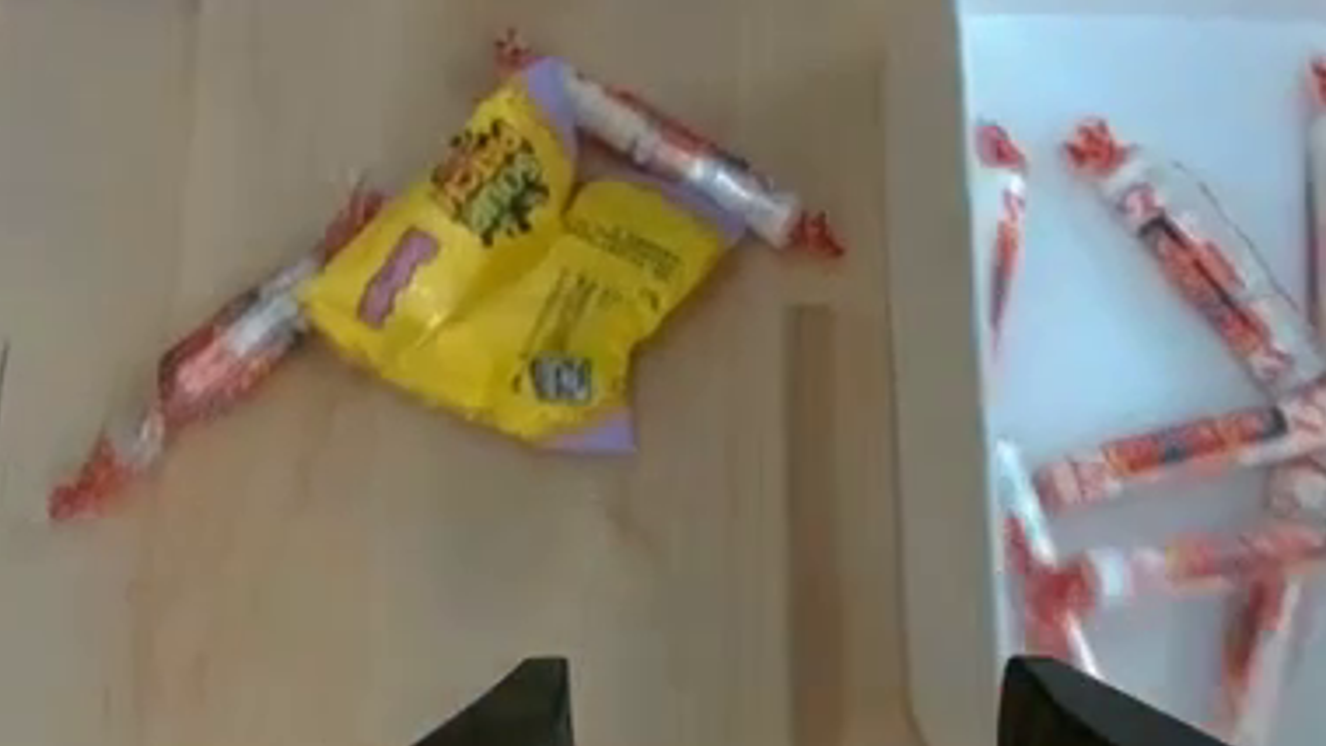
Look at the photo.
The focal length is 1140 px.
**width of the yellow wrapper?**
about 55 mm

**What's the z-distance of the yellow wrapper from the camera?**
about 226 mm

